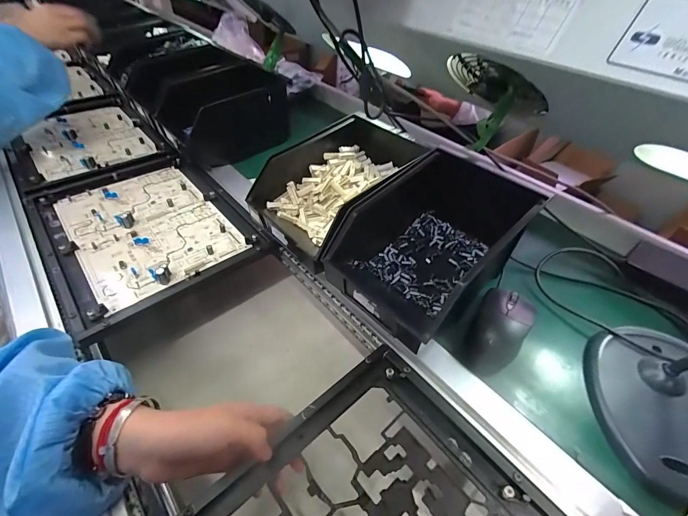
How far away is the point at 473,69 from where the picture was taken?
0.347 m

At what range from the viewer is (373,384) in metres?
0.347

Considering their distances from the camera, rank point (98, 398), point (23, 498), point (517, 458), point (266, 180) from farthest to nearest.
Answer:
point (266, 180), point (517, 458), point (98, 398), point (23, 498)

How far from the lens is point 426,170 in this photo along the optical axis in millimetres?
423

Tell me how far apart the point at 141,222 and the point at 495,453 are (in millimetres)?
562

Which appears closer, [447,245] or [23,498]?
[23,498]

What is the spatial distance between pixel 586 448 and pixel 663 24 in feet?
1.155

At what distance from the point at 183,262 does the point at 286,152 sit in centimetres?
21.2

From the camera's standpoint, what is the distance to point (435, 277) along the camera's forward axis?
43.3cm

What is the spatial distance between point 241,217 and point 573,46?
1.498 feet

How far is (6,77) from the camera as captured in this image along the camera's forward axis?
55.7cm

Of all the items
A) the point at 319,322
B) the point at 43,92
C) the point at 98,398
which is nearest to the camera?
the point at 98,398

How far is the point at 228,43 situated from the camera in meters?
0.862

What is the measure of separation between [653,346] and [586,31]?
328 millimetres

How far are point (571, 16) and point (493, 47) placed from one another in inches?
2.24

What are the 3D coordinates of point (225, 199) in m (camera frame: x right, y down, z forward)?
(-0.204, -0.100, 0.558)

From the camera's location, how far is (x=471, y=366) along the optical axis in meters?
0.370

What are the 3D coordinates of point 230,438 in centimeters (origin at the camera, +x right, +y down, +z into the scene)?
(-9.1, 14.5, 26.1)

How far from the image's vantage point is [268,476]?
0.947ft

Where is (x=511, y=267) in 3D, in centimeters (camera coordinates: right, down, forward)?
(23.1, 1.3, 44.6)

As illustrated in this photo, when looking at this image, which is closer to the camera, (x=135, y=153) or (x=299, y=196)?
(x=299, y=196)

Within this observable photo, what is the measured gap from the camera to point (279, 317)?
0.522 m
